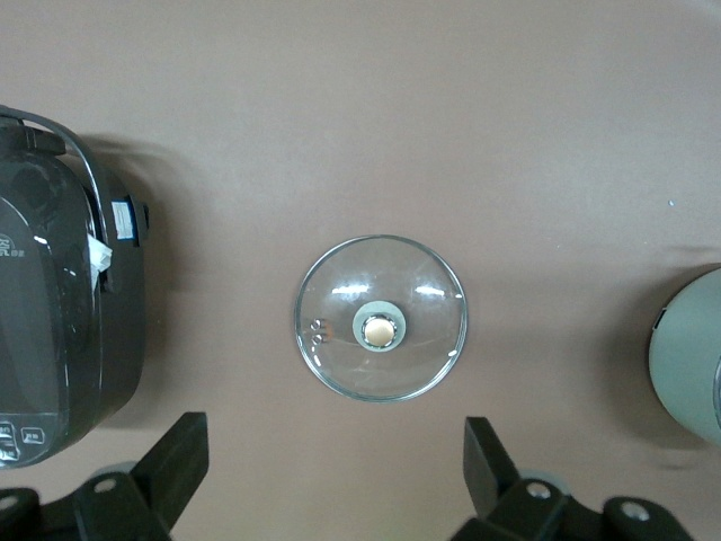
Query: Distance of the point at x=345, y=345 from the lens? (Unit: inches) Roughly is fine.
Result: Maybe 25 in.
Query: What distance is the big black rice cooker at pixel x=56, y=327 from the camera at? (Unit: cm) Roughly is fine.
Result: 44 cm or so.
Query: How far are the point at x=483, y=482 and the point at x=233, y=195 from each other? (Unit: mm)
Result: Roughly 549 mm.
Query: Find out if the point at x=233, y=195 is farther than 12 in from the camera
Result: Yes.
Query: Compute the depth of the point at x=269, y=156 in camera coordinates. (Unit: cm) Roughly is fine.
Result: I'd say 59 cm.
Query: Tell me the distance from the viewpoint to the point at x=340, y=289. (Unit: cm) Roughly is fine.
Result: That's 61 cm.
